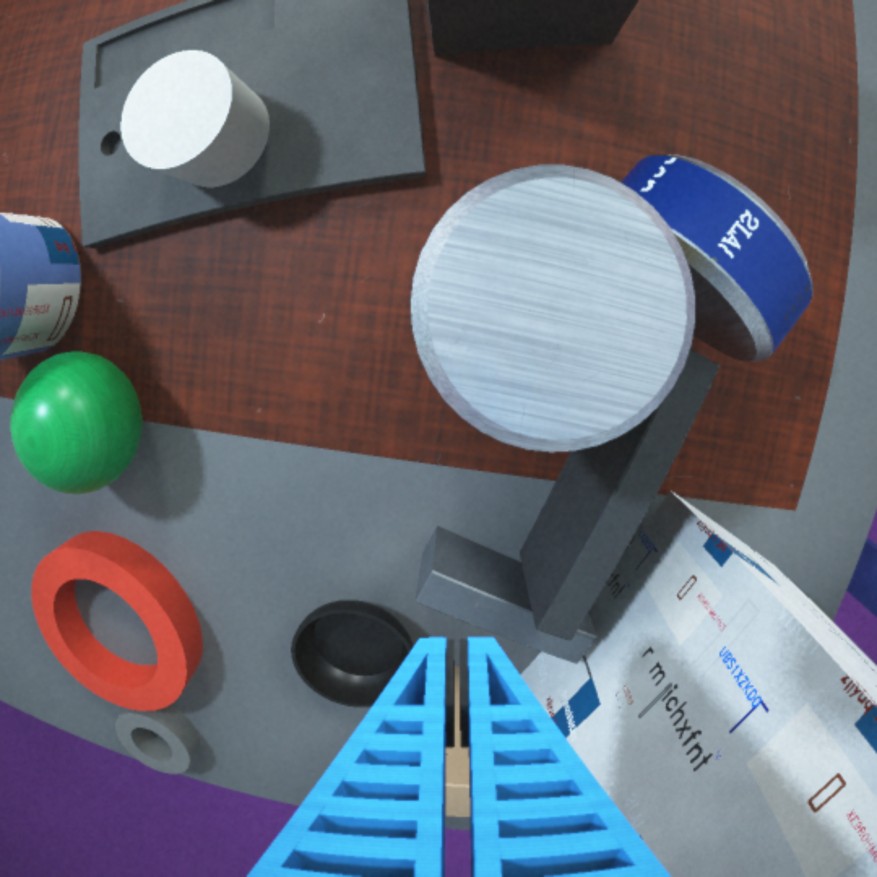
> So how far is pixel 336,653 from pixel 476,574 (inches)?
4.2
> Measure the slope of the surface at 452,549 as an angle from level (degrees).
90
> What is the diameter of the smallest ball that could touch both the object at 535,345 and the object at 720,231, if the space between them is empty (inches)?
0.4
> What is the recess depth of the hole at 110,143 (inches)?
0.3
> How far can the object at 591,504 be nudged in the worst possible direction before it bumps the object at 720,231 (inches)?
0.5
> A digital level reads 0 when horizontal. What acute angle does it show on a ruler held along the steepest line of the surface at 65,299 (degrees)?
90
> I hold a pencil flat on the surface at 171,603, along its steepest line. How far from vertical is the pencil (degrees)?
1
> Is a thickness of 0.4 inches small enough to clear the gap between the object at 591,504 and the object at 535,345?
Yes
